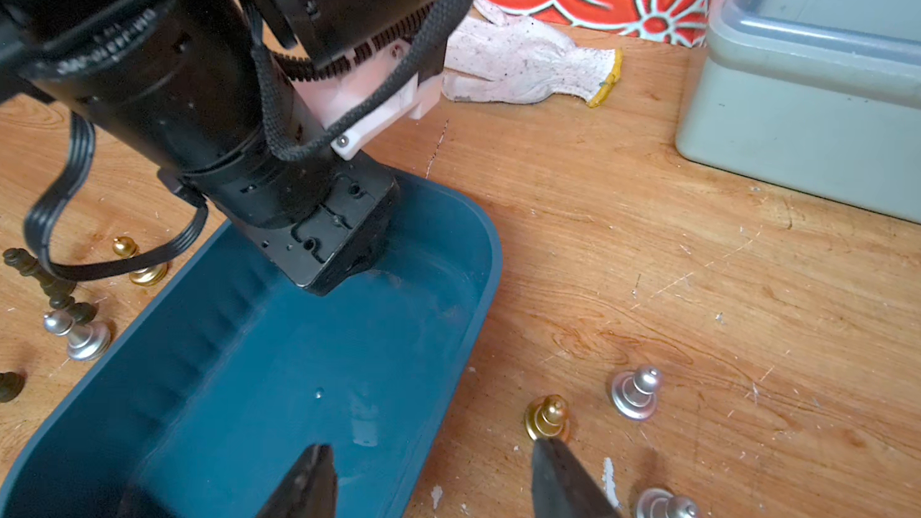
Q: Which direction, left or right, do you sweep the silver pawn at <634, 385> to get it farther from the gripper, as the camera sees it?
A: right
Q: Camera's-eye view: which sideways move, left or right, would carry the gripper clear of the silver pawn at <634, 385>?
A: left
